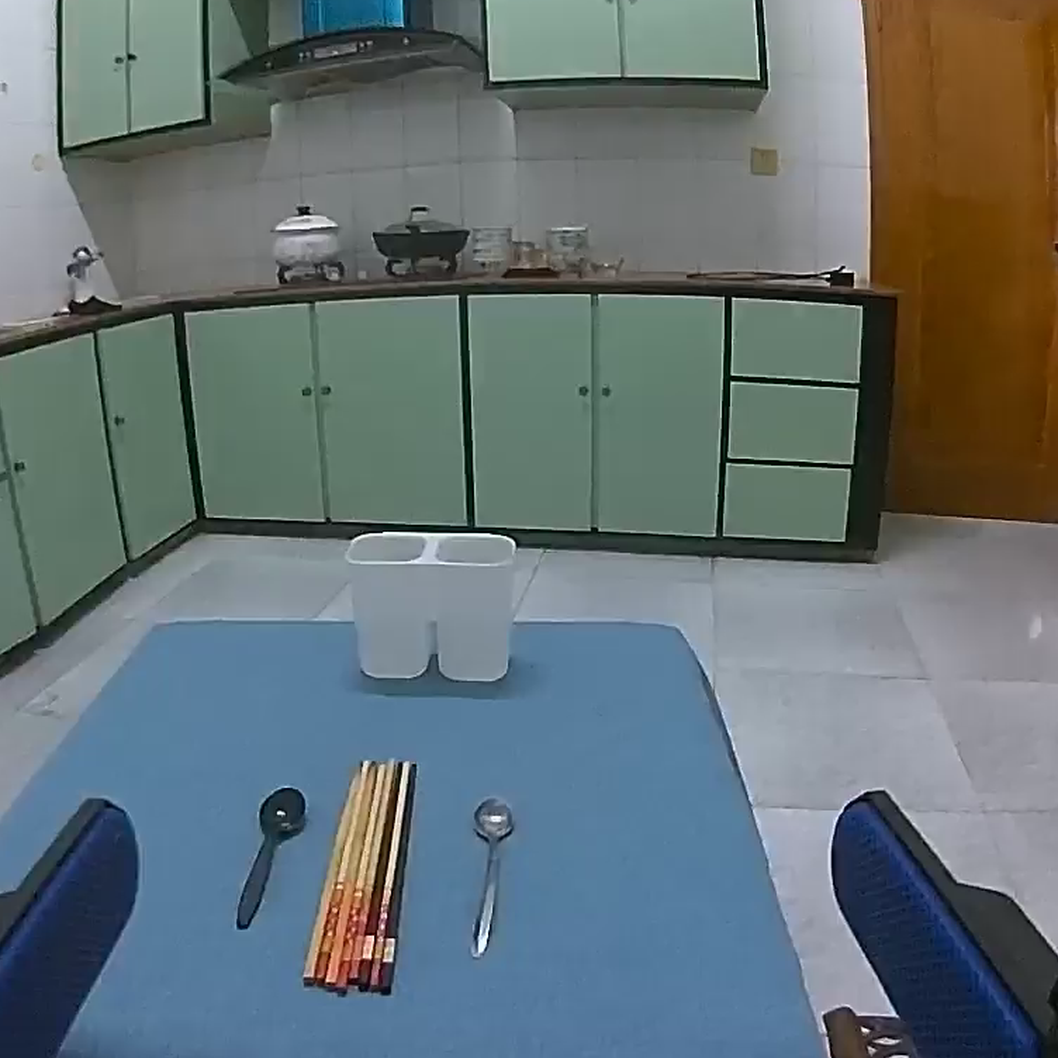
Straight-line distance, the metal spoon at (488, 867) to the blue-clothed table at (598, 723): twenty centimetres.
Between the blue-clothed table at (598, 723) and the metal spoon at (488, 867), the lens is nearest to the metal spoon.
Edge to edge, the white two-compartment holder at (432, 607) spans fifteen centimetres.
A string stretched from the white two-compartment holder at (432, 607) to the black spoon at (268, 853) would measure twenty-nine centimetres.
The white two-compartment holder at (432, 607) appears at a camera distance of seventy-nine centimetres.
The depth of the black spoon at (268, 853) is fifty-seven centimetres.
